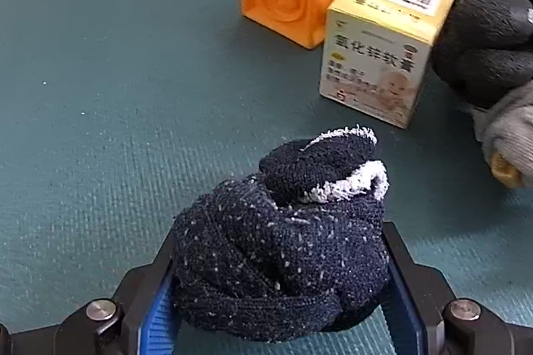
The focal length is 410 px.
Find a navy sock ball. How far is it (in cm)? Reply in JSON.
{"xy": [281, 259], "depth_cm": 8.0}
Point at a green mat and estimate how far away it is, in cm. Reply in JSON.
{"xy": [13, 121], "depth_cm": 18.5}
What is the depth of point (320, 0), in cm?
20.6
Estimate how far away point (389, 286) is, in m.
0.089
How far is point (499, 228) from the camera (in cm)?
15.0
